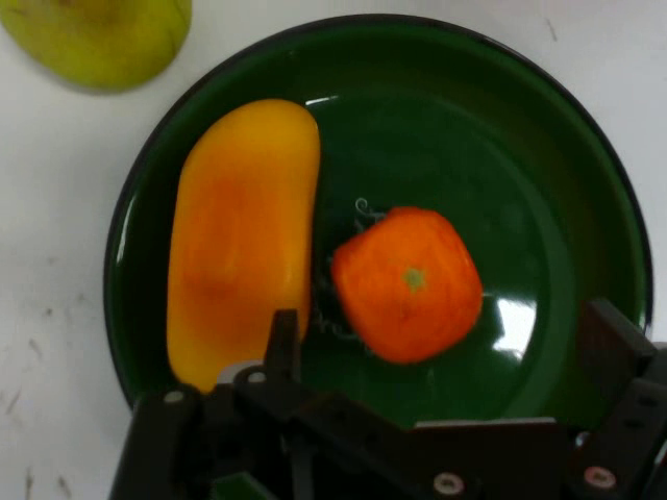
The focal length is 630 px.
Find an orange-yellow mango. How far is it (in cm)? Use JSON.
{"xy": [242, 233], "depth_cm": 24.2}
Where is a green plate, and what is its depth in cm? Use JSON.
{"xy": [520, 135], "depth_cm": 28.0}
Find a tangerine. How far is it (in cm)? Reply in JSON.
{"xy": [409, 282], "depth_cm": 23.6}
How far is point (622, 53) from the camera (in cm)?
28.6
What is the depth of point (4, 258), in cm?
29.6
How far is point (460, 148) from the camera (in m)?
0.28
